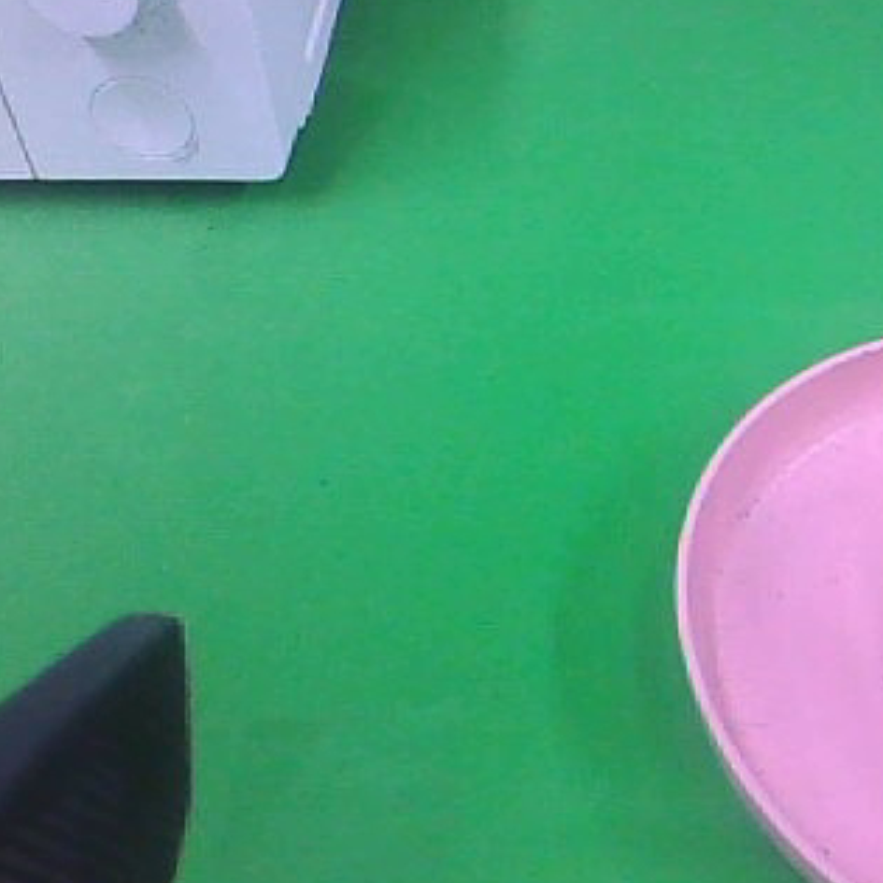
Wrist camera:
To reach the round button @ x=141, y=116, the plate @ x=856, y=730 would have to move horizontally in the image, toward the left.
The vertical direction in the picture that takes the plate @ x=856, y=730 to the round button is up.
